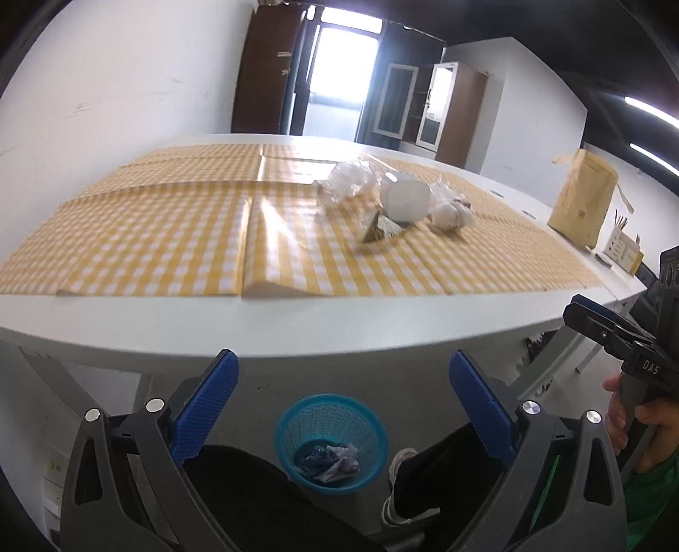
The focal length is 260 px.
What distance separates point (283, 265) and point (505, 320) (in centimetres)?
21.5

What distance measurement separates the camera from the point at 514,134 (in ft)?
6.614

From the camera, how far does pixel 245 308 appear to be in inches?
6.86

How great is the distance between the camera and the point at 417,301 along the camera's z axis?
0.715ft

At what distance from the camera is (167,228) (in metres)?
0.240

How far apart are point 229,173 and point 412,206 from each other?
0.345m

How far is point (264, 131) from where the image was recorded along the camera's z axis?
2.088 meters

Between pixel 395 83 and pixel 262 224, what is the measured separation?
358.0 centimetres

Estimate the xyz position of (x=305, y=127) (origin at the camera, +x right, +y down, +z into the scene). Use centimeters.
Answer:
(-52.8, -220.6, 323.9)

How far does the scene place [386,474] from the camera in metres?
0.668

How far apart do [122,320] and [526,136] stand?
3.334 m

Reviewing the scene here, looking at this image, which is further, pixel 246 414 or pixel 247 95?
pixel 247 95

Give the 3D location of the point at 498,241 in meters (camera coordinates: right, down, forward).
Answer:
(0.279, -0.071, 0.403)

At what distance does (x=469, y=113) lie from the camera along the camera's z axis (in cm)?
211.9

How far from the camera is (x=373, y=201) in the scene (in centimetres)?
41.1

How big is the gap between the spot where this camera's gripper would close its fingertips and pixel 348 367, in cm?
4.3

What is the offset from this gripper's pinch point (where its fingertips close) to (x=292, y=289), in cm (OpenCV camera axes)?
(-3.7, -2.9, 6.2)

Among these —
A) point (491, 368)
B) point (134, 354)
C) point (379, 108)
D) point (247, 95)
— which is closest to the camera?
point (134, 354)

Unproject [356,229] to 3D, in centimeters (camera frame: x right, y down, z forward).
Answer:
(1.6, -6.2, 31.2)

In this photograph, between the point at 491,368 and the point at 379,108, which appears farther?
the point at 379,108

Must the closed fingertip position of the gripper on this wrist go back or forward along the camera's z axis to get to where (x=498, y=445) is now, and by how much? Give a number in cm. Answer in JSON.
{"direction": "back", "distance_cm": 6.8}

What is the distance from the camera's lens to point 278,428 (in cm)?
53.6

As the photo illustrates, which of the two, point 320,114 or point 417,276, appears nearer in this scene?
point 417,276

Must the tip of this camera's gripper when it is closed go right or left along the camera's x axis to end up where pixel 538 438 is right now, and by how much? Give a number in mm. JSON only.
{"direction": "right", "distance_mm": 57}

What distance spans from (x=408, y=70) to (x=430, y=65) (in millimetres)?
342

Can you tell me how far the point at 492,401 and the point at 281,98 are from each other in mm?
2593

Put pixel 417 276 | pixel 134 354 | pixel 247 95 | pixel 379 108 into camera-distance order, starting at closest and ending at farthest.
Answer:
pixel 134 354, pixel 417 276, pixel 247 95, pixel 379 108
